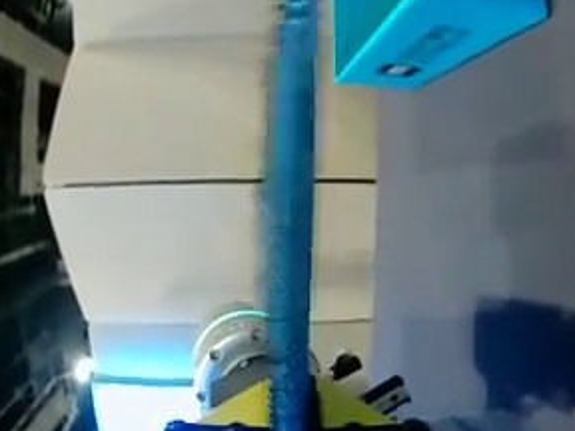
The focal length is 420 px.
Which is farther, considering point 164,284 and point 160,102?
point 164,284

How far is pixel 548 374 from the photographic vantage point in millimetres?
337

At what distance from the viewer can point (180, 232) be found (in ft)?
5.554

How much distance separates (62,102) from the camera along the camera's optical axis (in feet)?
5.358

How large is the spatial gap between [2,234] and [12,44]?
2.552 metres

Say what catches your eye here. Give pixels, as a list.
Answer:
- insole (290, 178)

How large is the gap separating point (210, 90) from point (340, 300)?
1120 millimetres

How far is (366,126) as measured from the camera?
5.651 feet

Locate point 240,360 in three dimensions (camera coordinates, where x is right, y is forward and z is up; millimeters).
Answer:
(-31, 263, -95)

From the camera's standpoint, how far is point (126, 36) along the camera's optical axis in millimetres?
1753

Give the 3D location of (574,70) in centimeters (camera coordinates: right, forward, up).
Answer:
(25.8, 30.0, 13.4)

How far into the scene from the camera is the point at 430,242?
0.640 metres

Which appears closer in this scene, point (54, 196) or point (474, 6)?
point (474, 6)

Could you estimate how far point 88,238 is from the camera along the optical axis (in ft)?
5.483

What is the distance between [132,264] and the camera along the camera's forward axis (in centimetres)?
175.8

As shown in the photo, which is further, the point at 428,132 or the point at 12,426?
the point at 12,426

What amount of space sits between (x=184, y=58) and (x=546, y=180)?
168.8 centimetres

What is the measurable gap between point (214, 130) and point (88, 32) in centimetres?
84.9
